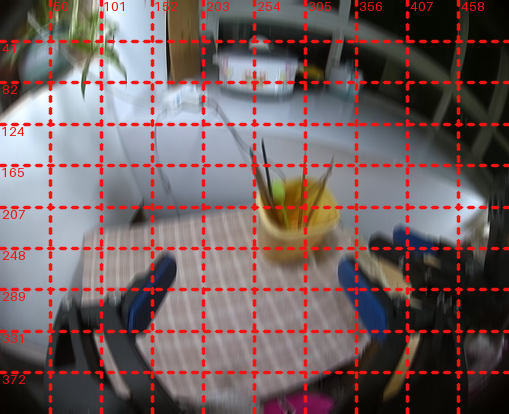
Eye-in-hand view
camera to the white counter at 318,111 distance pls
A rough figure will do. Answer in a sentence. I'd say 53 cm.
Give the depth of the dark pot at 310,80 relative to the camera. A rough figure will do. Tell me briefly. Estimated at 66 cm.
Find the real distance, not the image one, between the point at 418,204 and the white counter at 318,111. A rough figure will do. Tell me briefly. Approximately 45 cm.
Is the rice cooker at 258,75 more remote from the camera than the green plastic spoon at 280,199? yep
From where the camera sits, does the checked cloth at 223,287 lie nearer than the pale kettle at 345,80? yep
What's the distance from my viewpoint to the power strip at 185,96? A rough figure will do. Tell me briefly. 43 cm or so.
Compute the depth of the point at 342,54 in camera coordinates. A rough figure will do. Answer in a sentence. The depth is 77 cm.
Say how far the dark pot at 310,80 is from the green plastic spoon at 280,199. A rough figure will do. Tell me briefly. Somewhere around 60 cm.
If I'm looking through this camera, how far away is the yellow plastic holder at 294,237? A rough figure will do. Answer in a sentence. It's roughly 31 cm from the lens.
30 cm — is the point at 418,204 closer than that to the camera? nope
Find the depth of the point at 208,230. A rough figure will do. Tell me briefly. Roughly 43 cm.
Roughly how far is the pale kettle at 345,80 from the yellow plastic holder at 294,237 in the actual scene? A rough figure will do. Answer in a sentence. It's about 78 cm.
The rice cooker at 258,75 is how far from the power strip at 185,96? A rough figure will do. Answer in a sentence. The distance is about 21 cm.
